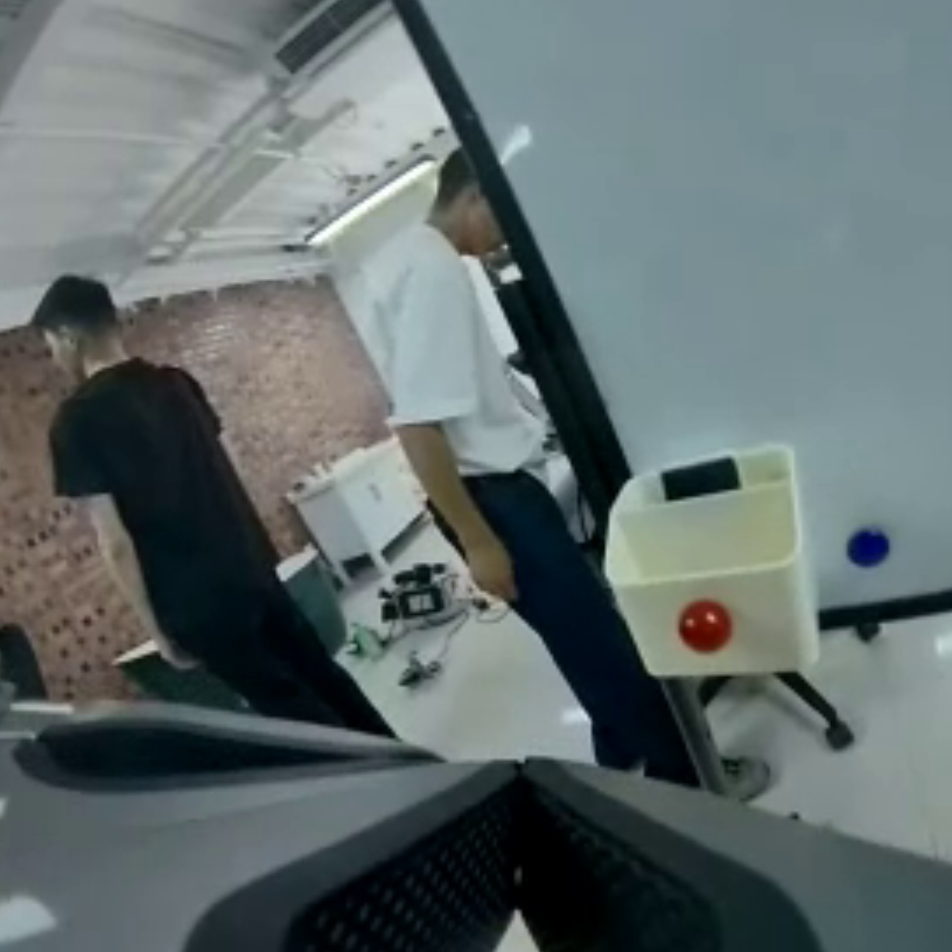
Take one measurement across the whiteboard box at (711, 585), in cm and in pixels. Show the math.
Physical size ≈ 11.6 cm
Endpoints: (697, 498), (726, 674)
Size in the image = √((726 − 697)² + (674 − 498)²) = 178 px
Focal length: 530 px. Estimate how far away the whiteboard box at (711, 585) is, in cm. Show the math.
Depth = focal length × physical size ÷ size in the image = 530 × 11.6 ÷ 178 = 34.5 cm
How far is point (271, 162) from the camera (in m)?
2.12
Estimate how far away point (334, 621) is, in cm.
248.3
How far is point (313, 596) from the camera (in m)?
2.42
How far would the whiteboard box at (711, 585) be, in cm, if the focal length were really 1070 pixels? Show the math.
Depth = focal length × physical size ÷ size in the image = 1070 × 11.6 ÷ 178 = 69.7 cm
